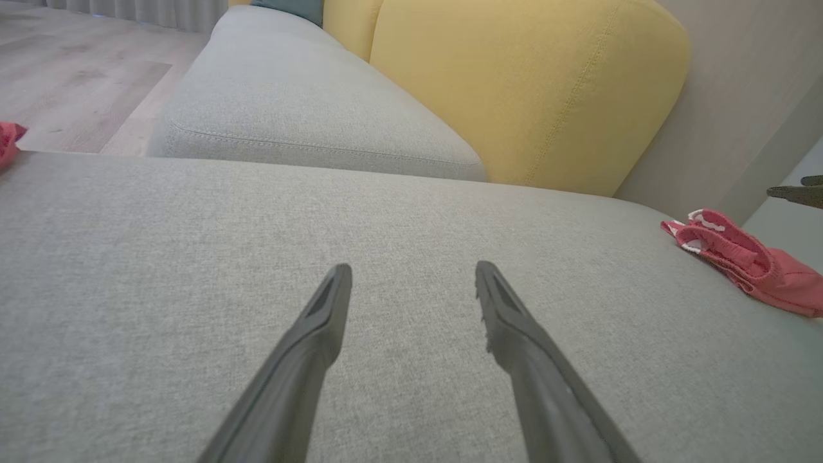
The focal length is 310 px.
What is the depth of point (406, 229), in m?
0.242
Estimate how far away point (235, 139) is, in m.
0.416
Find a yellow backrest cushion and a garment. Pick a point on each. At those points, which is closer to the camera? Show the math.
Yellow backrest cushion: pixel (550, 76), depth ≈ 54.7 cm
Garment: pixel (735, 261), depth ≈ 33.9 cm
Depths: 33.9 < 54.7
Closer: garment
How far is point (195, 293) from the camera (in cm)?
14.8
